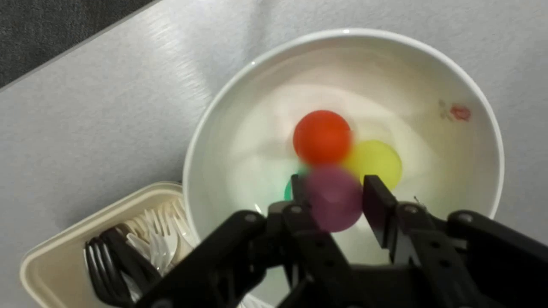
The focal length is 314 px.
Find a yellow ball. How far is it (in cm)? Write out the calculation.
Position in the image: (383, 164)
Endpoints: (347, 158), (401, 168)
Apparent span = √((401 − 347)² + (168 − 158)²) = 55 px
Physical span ≈ 3.9 cm
Distance = focal length × physical span / apparent span = 314 × 3.9 / 55 = 22.3 cm
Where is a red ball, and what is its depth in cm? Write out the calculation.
Position in the image: (322, 134)
Endpoints: (293, 138), (352, 138)
Apparent span = 352 − 293 = 59 px
Physical span ≈ 4.2 cm
Distance = focal length × physical span / apparent span = 314 × 4.2 / 59 = 22.4 cm
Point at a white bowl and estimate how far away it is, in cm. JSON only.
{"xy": [453, 162], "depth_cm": 19.8}
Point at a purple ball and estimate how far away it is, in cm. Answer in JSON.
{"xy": [336, 205], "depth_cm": 17.3}
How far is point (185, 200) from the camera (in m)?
0.179
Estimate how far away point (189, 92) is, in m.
0.233
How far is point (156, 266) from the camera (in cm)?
26.2
